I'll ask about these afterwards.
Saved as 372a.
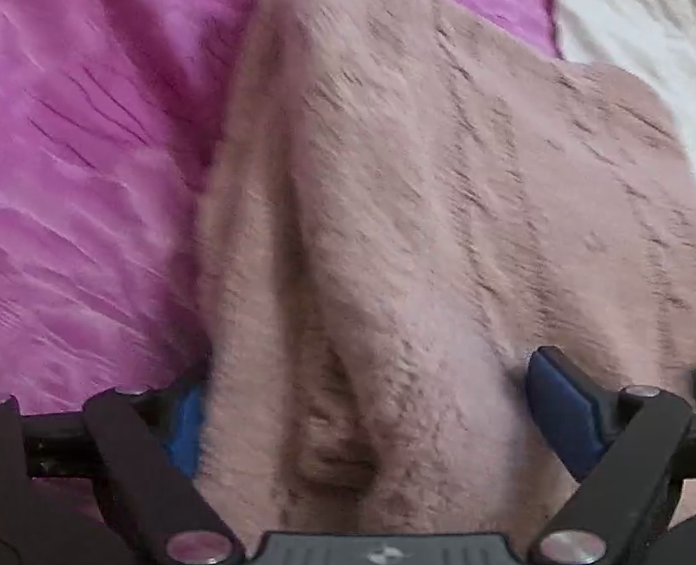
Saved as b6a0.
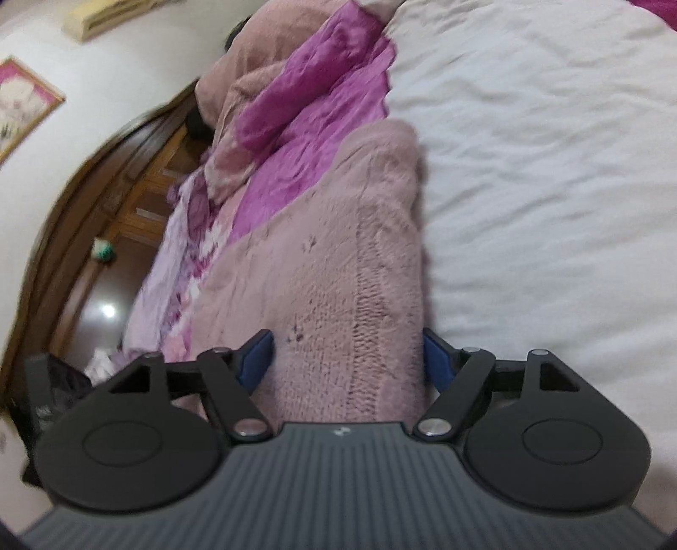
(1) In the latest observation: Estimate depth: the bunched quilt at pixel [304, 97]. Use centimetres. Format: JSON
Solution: {"result_cm": 53.8}
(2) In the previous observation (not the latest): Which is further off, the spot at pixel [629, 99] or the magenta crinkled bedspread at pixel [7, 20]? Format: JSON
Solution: {"result": "spot at pixel [629, 99]"}
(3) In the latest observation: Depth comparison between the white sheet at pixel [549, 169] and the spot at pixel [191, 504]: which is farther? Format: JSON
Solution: {"result": "white sheet at pixel [549, 169]"}
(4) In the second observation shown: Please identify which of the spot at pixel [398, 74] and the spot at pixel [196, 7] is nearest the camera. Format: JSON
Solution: {"result": "spot at pixel [398, 74]"}
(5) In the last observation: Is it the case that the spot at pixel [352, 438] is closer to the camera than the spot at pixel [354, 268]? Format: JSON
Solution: {"result": true}
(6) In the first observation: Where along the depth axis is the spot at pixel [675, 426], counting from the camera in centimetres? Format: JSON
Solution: {"result_cm": 8.5}
